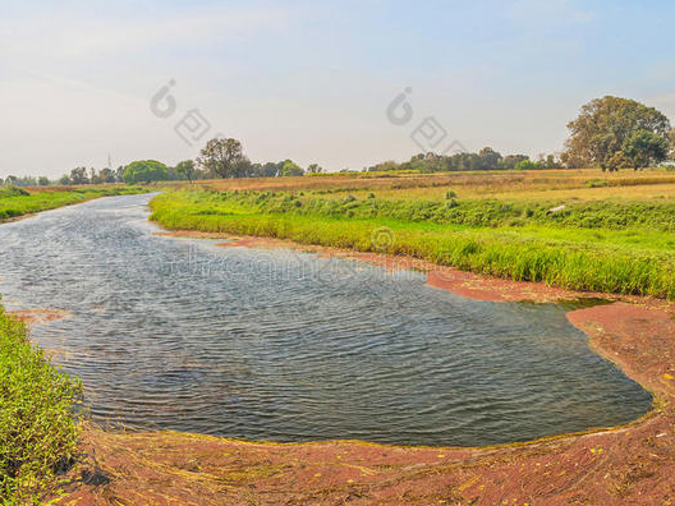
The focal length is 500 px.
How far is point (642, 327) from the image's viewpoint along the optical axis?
14.5 meters

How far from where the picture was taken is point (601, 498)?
20.2 feet

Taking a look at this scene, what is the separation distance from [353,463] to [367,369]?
4.35m

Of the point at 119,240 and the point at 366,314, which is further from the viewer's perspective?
the point at 119,240

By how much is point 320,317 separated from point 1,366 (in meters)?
9.82

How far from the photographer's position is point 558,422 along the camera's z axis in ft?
29.8

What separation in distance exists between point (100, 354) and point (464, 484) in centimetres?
942

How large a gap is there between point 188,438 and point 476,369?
6696mm

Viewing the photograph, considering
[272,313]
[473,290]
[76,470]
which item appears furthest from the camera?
[473,290]

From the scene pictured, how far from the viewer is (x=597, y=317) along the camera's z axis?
15908 mm

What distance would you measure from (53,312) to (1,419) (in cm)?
1123

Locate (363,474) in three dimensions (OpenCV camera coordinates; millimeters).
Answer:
(358, 3055, 6949)

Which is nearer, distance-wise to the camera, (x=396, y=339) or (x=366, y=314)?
(x=396, y=339)

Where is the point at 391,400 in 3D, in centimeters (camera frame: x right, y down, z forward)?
(107, 292, 998)

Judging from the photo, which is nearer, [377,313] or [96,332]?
[96,332]

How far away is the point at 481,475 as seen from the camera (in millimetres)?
6861

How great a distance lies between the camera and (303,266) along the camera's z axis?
25690 mm

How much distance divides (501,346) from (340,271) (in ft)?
38.5

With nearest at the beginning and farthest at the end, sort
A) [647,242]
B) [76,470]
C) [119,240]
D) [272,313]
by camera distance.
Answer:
1. [76,470]
2. [272,313]
3. [647,242]
4. [119,240]

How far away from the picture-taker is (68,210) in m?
74.7

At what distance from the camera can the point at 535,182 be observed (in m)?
68.2

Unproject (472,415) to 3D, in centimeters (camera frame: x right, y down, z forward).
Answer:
(247, 299, 933)

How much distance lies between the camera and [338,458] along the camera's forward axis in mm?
7496
